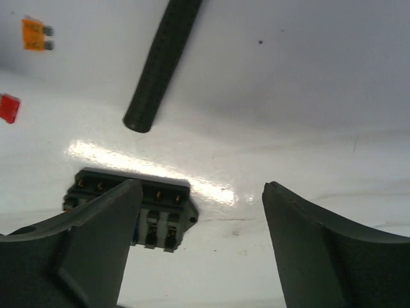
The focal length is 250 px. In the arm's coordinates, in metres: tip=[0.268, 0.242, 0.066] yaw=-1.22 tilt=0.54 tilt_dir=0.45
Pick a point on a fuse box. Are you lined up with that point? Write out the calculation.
Fuse box: pixel (160, 215)
Spot straight below the gripper: (204, 156)
Gap right in the picture ~ -0.032 m
Gap up in the picture ~ -0.040 m
Picture right, in the arm's axes = (cos(yaw), sin(yaw)) = (cos(-1.22), sin(-1.22)) = (0.344, -0.939)
Picture up, in the arm's axes = (-sin(yaw), cos(yaw)) = (0.939, 0.344)
Move = gap right * picture right + gap up * picture up = -0.032 * (0.344, -0.939) + (-0.040) * (0.939, 0.344) = (-0.049, 0.016) m
Goal = tip + move = (0.268, 0.242) + (-0.049, 0.016) = (0.219, 0.258) m
Distance to move = sqrt((-0.049)**2 + 0.016**2) = 0.052 m
Lined up (within 0.02 m)? 0.052 >= 0.02, so no
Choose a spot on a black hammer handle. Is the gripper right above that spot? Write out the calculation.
Black hammer handle: pixel (163, 61)
Spot straight below the gripper: (204, 156)
Gap right in the picture ~ -0.024 m
Gap up in the picture ~ 0.071 m
Picture right, in the arm's axes = (cos(yaw), sin(yaw)) = (cos(-1.22), sin(-1.22)) = (0.344, -0.939)
Picture up, in the arm's axes = (-sin(yaw), cos(yaw)) = (0.939, 0.344)
Move = gap right * picture right + gap up * picture up = -0.024 * (0.344, -0.939) + 0.071 * (0.939, 0.344) = (0.058, 0.047) m
Goal = tip + move = (0.268, 0.242) + (0.058, 0.047) = (0.326, 0.289) m
Distance to move = sqrt(0.058**2 + 0.047**2) = 0.075 m
Lined up (within 0.02 m)? 0.075 >= 0.02, so no
